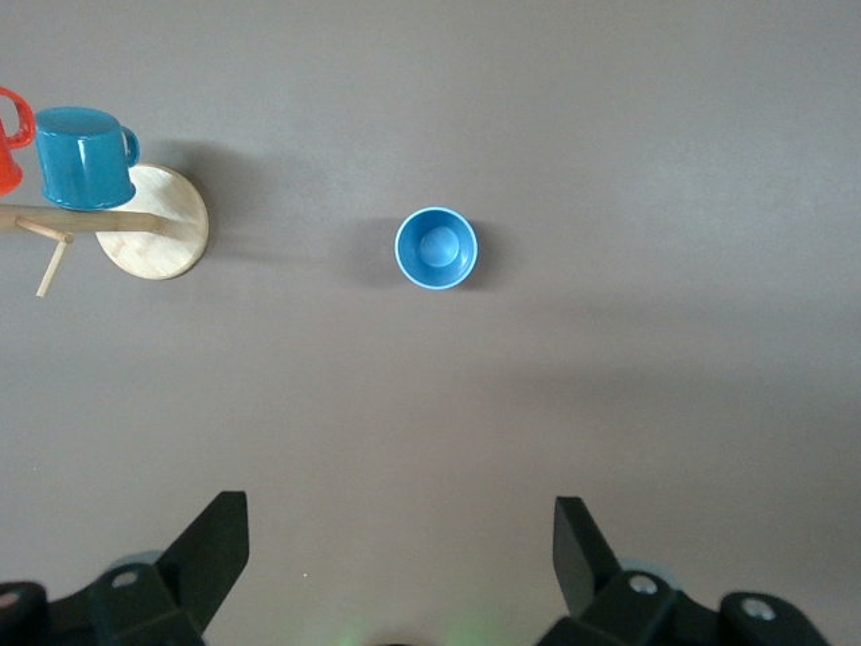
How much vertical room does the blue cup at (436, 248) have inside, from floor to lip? Roughly 5.9 cm
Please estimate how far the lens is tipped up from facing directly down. Roughly 10°
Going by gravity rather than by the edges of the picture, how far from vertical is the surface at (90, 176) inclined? Roughly 39°
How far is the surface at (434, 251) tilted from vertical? Roughly 88°
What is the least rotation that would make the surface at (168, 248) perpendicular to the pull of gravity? Roughly 1°
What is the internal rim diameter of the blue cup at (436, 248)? Roughly 7.7 cm
